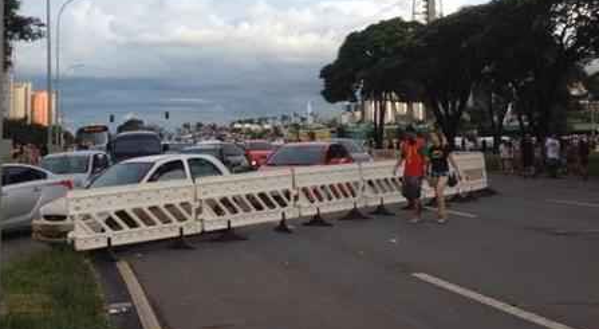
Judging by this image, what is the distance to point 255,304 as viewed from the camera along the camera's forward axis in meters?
9.96

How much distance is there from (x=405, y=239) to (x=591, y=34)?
26.1m

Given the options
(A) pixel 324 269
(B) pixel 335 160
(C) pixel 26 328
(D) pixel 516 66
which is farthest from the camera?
(D) pixel 516 66

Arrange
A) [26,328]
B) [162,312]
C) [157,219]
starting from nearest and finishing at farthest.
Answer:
1. [26,328]
2. [162,312]
3. [157,219]

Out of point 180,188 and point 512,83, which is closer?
point 180,188

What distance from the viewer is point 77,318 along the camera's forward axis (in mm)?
8482

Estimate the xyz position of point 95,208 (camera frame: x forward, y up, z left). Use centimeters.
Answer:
(1423, -67, 307)

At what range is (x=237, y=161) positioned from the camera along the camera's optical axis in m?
31.9

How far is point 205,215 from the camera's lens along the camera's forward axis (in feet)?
52.0

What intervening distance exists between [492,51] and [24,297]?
145ft

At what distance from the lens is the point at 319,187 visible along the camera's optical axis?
1860cm

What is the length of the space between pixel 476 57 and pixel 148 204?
42.3 m

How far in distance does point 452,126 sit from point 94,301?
59.2 m

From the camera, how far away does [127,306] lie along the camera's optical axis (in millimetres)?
9974

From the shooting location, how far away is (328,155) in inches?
905

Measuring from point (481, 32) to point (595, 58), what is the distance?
25.8 feet

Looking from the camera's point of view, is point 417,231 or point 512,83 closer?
point 417,231

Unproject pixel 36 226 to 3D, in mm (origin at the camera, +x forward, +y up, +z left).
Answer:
(14723, -963, 4104)

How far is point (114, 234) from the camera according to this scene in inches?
570

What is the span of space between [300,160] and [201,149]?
9.73 meters

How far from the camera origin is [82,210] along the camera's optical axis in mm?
14045

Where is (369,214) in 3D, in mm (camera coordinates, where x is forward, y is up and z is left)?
(20264, -1056, -1483)

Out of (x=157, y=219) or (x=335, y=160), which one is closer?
(x=157, y=219)
